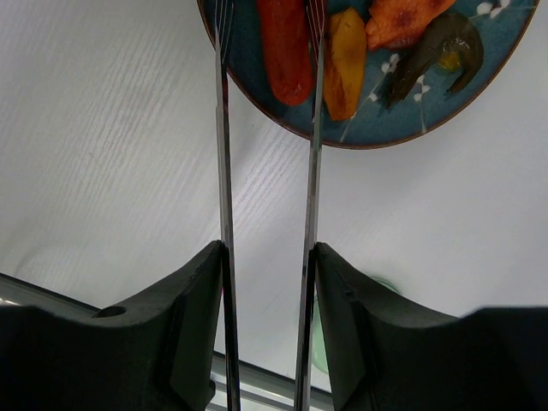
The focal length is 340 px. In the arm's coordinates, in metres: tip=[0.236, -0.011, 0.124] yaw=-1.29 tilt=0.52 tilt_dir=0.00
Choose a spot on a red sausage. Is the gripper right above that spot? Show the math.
Red sausage: at (284, 29)
Going straight down, the gripper lands at: (248, 178)
Gap right in the picture ≈ 0.017 m
Gap up in the picture ≈ 0.099 m
Picture right, in the arm's axes = (cos(yaw), sin(yaw)) = (cos(-1.29), sin(-1.29)) = (0.277, -0.961)
Picture up, in the arm's axes = (-sin(yaw), cos(yaw)) = (0.961, 0.277)
Move = gap right × picture right + gap up × picture up = 0.017 × (0.277, -0.961) + 0.099 × (0.961, 0.277) = (0.100, 0.011) m
Target = tip + move = (0.236, -0.011) + (0.100, 0.011) = (0.336, 0.000) m
Distance to move = √(0.100² + 0.011²) = 0.101 m
Lined up (within 0.02 m)? 0.101 ≥ 0.02, so no
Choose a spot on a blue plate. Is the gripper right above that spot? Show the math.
Blue plate: at (501, 20)
Going straight down, the gripper lands at: (248, 178)
Gap right in the picture ≈ 0.163 m
Gap up in the picture ≈ 0.111 m
Picture right, in the arm's axes = (cos(yaw), sin(yaw)) = (cos(-1.29), sin(-1.29)) = (0.277, -0.961)
Picture up, in the arm's axes = (-sin(yaw), cos(yaw)) = (0.961, 0.277)
Move = gap right × picture right + gap up × picture up = 0.163 × (0.277, -0.961) + 0.111 × (0.961, 0.277) = (0.152, -0.126) m
Target = tip + move = (0.236, -0.011) + (0.152, -0.126) = (0.388, -0.137) m
Distance to move = √(0.152² + (-0.126)²) = 0.197 m
Lined up (within 0.02 m)? 0.197 ≥ 0.02, so no
